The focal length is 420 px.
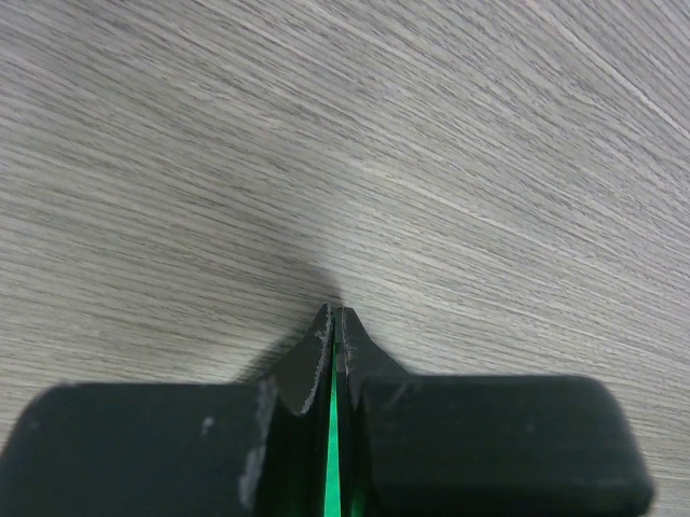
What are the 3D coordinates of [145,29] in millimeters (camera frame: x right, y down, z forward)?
(-54, -62, 112)

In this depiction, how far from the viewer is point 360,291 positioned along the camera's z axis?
0.16 meters

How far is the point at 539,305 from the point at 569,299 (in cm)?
1.8

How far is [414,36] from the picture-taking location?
136 millimetres

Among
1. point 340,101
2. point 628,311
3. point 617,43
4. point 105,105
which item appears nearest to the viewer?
point 105,105

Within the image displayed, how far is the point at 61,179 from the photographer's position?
116 millimetres

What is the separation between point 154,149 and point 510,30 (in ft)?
0.41

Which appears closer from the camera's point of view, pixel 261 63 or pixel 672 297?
pixel 261 63

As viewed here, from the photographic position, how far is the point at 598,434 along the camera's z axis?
32 millimetres

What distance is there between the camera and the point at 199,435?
31 mm

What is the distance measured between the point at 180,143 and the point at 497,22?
113 millimetres

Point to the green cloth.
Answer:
(332,452)

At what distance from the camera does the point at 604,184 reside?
0.18 m

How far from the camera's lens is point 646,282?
210 millimetres

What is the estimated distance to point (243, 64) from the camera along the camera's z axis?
4.82 inches

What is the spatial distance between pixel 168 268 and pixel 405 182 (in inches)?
3.32

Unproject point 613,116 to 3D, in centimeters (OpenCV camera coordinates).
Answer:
(11.1, -6.0, 17.3)

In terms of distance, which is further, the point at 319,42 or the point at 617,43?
the point at 617,43
